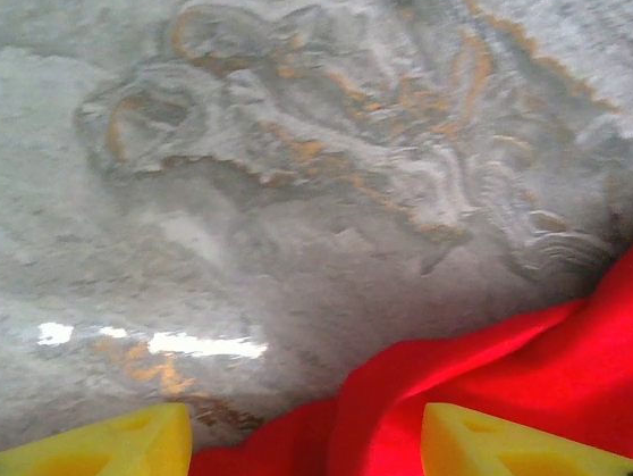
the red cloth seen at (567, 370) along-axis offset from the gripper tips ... 0.03m.
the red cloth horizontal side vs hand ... Right.
